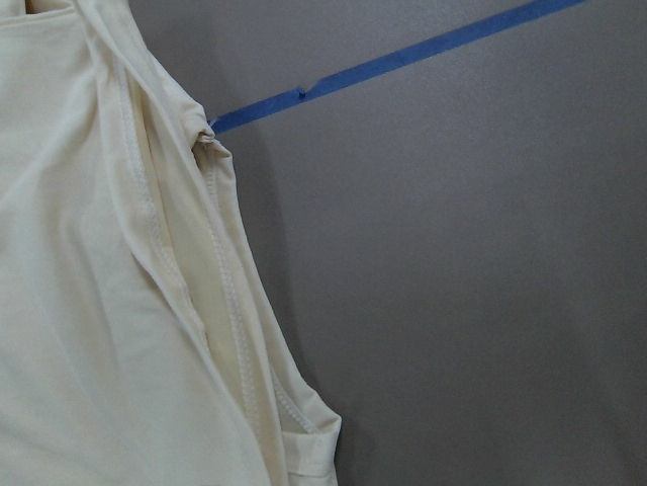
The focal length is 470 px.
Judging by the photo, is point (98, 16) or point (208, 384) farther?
point (98, 16)

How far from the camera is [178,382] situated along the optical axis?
0.784ft

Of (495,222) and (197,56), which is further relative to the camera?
(197,56)

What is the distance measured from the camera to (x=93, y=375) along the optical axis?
0.247 metres

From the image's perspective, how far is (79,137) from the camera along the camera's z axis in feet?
0.928

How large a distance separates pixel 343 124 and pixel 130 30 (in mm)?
140

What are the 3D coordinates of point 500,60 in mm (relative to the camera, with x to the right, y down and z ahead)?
(93, -95, 245)

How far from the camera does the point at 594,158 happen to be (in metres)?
0.228

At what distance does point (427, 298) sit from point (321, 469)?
0.312 feet

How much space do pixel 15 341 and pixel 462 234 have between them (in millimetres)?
250

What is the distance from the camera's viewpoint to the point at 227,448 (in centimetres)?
22.9

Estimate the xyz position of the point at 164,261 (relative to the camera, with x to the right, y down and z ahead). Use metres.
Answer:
(-0.086, 0.011, 0.251)

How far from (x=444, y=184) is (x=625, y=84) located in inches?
3.97

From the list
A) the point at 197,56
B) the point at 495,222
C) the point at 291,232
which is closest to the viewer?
the point at 495,222

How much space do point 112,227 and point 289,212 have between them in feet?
0.327

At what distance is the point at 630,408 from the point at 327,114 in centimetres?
20.4

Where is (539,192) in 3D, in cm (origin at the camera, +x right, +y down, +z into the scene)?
(10.6, -2.4, 23.0)

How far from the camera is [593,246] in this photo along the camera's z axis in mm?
221

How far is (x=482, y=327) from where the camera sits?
0.735ft

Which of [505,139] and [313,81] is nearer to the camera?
[505,139]

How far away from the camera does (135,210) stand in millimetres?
260

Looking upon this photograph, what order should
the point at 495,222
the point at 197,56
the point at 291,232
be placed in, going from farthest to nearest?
the point at 197,56 > the point at 291,232 > the point at 495,222

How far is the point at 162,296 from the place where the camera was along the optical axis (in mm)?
247
